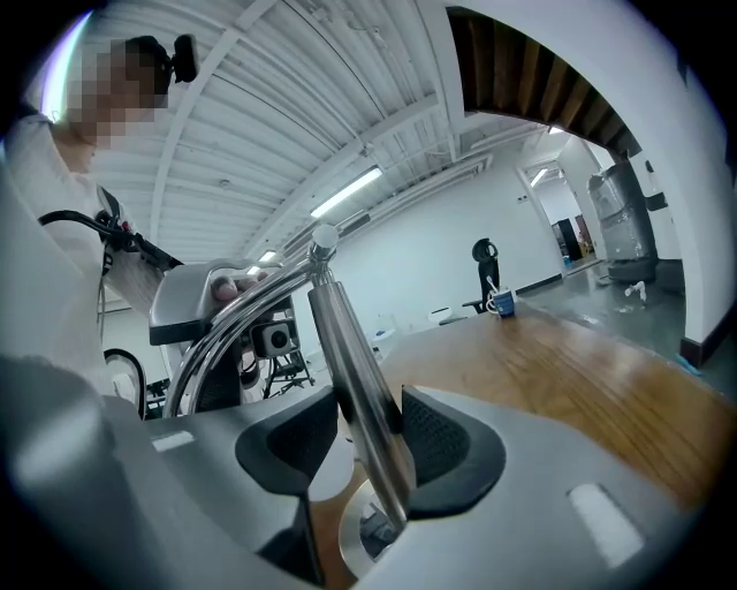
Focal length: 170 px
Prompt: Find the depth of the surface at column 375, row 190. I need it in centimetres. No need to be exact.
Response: 275

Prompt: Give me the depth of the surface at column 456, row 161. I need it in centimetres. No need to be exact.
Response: 218

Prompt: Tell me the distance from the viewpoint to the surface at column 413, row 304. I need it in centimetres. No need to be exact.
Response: 310

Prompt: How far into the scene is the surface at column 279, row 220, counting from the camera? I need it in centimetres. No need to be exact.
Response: 233

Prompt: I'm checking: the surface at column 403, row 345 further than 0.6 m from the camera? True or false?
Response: true

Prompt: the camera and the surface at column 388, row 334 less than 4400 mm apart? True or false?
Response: true

